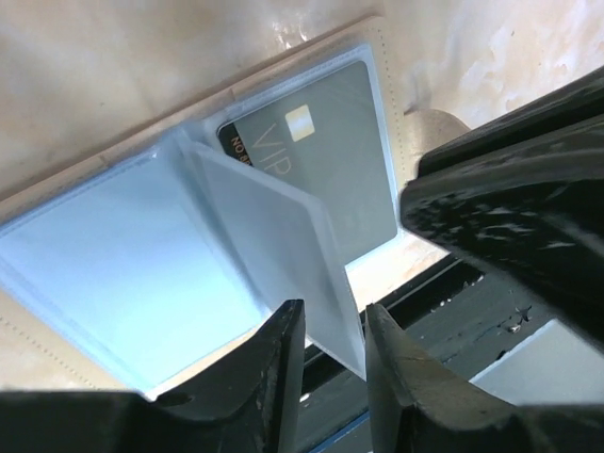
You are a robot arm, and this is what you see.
Is the robot's tool lined up with the card holder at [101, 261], allowing 3.8 centimeters of error? Return a boolean.
Answer: False
Along the gripper's pointing direction, would the dark VIP card lie beyond a 11 centimeters advance? Return a boolean.
Answer: False
Depth to the card holder, please. Use a full sentence.
Answer: Along the camera's viewing axis, the card holder is 15.5 centimeters out.
